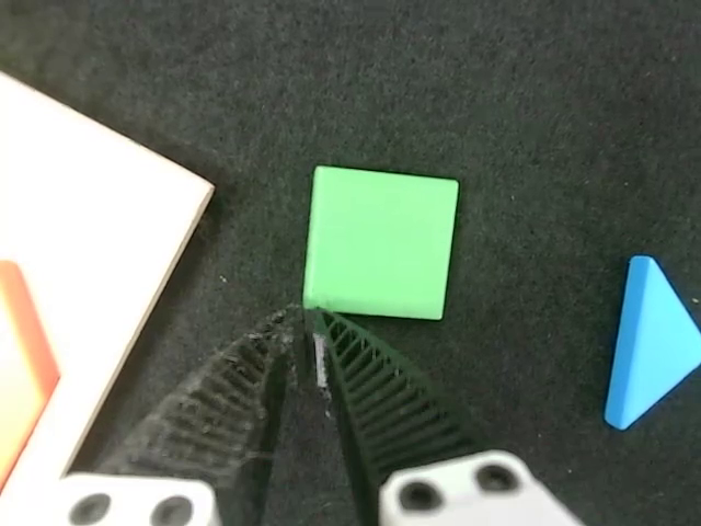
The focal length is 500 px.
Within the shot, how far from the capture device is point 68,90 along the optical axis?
121 mm

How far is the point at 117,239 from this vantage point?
0.409ft

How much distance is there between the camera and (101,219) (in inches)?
4.88

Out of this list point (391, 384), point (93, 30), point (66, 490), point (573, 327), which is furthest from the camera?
point (573, 327)

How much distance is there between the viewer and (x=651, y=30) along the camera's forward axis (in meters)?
0.134

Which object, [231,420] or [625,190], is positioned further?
[625,190]

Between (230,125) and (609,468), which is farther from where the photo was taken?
(609,468)

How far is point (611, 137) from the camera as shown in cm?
13.7

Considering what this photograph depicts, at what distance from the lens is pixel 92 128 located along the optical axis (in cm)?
12.1

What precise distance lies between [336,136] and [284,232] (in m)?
0.029

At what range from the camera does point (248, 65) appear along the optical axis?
0.408 feet

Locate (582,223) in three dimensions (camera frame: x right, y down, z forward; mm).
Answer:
(66, -9, 139)

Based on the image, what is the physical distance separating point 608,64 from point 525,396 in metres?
0.094

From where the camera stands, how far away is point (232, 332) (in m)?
0.133

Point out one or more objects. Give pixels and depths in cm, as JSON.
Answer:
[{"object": "light blue triangle", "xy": [646, 345], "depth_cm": 13.6}, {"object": "green square", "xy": [382, 242], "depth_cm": 12.6}]

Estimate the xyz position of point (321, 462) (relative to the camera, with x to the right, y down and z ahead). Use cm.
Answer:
(-0.6, 5.8, 14.0)

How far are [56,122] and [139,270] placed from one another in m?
0.040

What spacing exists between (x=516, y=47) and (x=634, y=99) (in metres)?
0.037
